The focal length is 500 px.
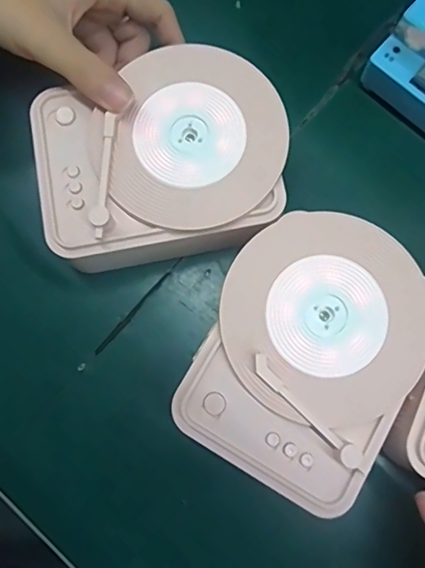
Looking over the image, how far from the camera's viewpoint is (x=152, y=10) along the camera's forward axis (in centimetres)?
27.9

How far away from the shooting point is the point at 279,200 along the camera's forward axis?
259 mm

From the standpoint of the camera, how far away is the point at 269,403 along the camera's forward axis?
24.1 cm

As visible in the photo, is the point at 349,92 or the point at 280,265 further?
the point at 349,92

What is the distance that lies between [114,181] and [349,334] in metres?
0.139

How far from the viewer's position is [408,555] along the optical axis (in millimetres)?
276

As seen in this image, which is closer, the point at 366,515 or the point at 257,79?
the point at 257,79

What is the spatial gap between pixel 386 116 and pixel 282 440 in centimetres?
21.6

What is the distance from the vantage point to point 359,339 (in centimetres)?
24.0

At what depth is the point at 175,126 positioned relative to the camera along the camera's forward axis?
259 millimetres

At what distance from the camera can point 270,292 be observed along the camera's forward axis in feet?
0.799

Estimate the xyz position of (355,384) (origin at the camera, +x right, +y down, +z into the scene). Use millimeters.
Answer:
(74, 52, 262)

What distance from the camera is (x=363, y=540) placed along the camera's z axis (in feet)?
0.960

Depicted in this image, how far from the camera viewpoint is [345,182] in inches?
13.48

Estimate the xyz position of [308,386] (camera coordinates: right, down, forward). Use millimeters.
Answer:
(51, 54, 265)

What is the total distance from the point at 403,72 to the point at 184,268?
17.1cm

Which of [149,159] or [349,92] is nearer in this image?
[149,159]

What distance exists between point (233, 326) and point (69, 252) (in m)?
0.091

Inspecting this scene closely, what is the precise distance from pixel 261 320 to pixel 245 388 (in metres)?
0.034

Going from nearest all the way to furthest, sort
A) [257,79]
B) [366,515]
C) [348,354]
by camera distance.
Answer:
[348,354] < [257,79] < [366,515]

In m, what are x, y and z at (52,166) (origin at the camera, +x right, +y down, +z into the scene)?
(-0.084, -0.062, 0.263)

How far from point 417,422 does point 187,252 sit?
0.151m

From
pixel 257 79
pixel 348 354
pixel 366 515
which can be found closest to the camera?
pixel 348 354
